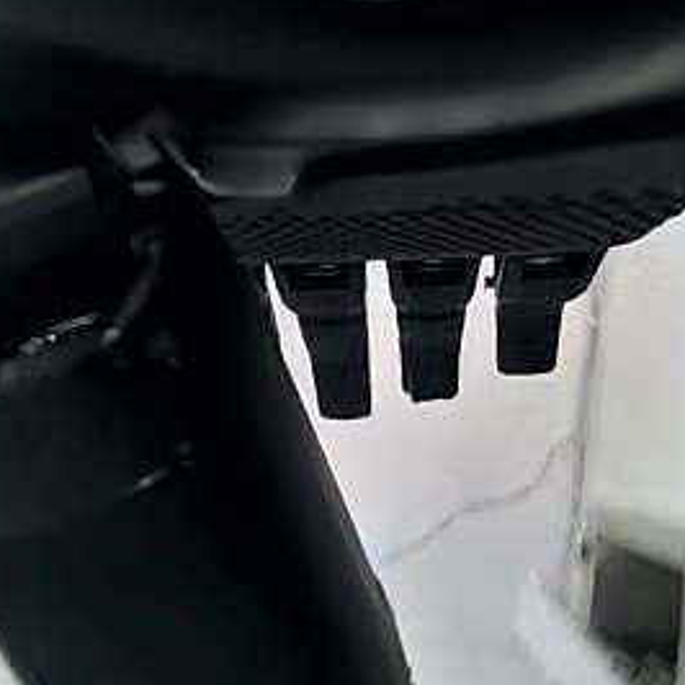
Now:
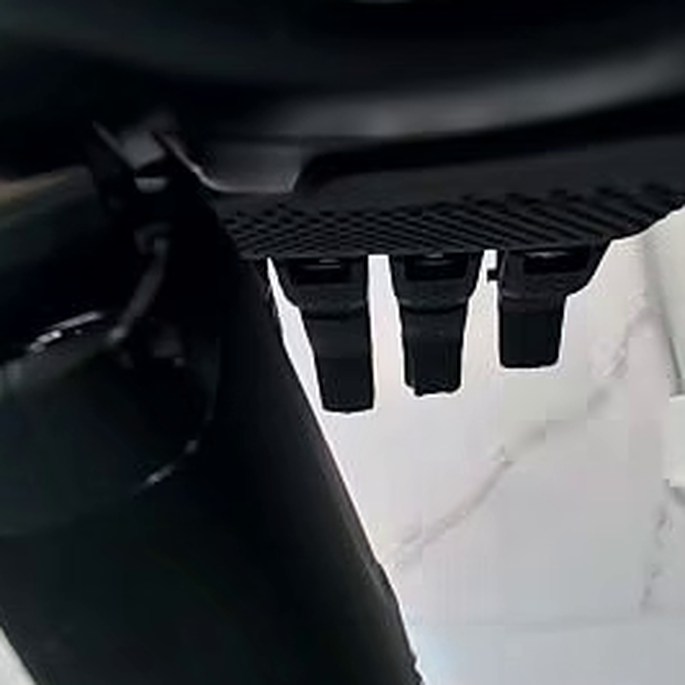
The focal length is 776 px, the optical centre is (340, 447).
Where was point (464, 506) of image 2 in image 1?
[402, 549]
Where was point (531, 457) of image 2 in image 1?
[457, 528]
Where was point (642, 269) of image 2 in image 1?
[570, 418]
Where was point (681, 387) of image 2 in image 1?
[571, 509]
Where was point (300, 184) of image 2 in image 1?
on the gripper
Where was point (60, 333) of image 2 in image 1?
on the gripper
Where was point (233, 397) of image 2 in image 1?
on the gripper
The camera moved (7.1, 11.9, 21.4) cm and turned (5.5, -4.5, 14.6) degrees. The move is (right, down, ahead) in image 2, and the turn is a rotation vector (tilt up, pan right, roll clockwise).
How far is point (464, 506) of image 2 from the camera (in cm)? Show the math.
In image 1: (402, 549)
Lens distortion: small
Without the rotation = (402, 549) rotated by (-5.5, 4.5, -14.6) degrees = (499, 599)
Disparity in y = 599 - 506 = 93 px
Pixels from centre = 599 - 447 = 152 px
Depth = (focal length * move down - pixels from centre * move ahead) / disparity = (776 * 11.9 - 152 * 21.4) / 93 = (9234.4 - 3252.8) / 93 = 5981.6 / 93 = 64.3 cm
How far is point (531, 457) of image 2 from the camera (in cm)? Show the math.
In image 1: (457, 528)
Lens distortion: small
Without the rotation = (457, 528) rotated by (-5.5, 4.5, -14.6) degrees = (548, 564)
Disparity in y = 564 - 457 = 107 px
Pixels from centre = 564 - 447 = 117 px
Depth = (focal length * move down - pixels from centre * move ahead) / disparity = (776 * 11.9 - 117 * 21.4) / 107 = (9234.4 - 2503.8) / 107 = 6730.6 / 107 = 62.9 cm
